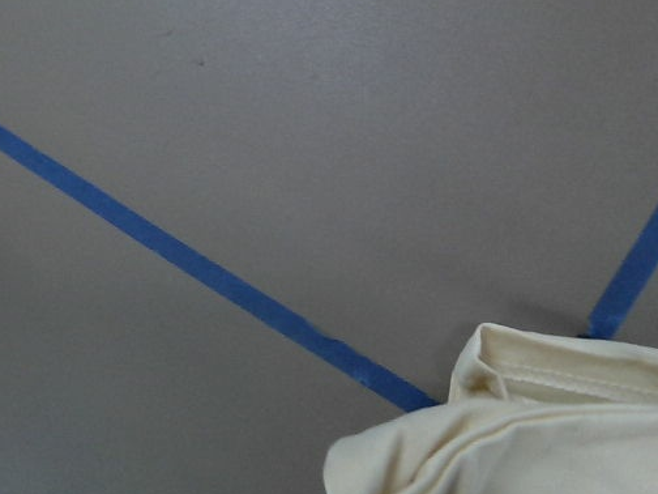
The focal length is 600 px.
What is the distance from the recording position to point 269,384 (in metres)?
0.239

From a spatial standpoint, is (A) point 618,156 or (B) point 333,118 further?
(B) point 333,118

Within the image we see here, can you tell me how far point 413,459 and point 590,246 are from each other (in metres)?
0.095

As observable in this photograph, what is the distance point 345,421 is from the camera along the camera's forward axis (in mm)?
229

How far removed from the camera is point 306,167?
0.782 feet

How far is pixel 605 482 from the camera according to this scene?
19.0 centimetres

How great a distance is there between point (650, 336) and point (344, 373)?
0.108m

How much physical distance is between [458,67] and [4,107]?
20.8cm

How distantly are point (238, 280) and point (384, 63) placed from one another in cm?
10.3

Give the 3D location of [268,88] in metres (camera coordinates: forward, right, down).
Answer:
(0.244, -0.024, -0.064)

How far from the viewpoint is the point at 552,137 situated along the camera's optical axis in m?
0.209

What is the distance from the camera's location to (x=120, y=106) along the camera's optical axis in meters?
0.267

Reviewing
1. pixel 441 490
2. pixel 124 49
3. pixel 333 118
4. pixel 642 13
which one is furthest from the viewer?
pixel 124 49

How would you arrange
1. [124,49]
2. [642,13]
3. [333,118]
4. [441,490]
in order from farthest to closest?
[124,49] > [333,118] > [642,13] > [441,490]

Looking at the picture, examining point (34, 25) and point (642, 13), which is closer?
point (642, 13)

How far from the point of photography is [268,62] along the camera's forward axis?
0.801 ft

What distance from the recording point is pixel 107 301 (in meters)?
0.263

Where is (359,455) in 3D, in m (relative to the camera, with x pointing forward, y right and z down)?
(0.183, 0.009, 0.064)

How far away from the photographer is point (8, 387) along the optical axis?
276 millimetres

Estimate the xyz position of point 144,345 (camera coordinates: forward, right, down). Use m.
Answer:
(0.254, -0.078, 0.042)

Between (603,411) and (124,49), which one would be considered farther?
(124,49)

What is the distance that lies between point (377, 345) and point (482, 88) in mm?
102

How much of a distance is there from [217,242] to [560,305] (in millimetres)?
134
